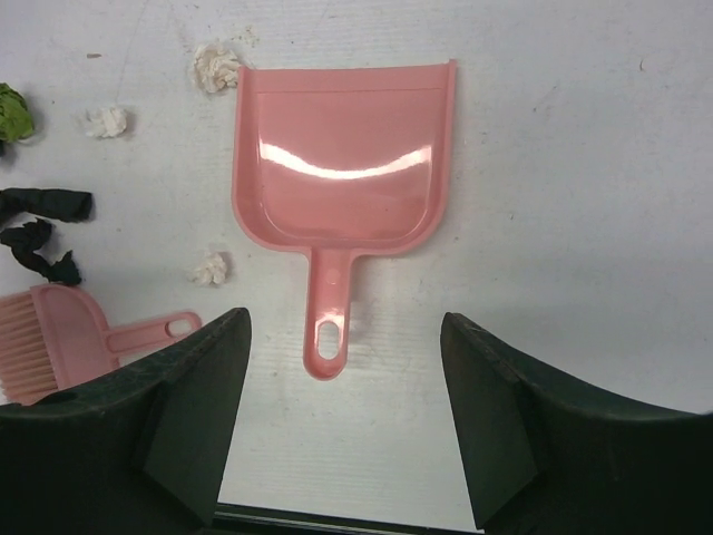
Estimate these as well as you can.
If a banner gradually covered the image from the top down, which of the pink dustpan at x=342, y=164 or the pink handle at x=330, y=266 would be hidden first?
a) the pink handle
b) the pink dustpan
b
Turn the image upside down: which of the pink handle or the pink dustpan would now appear lower?
a) the pink handle
b) the pink dustpan
b
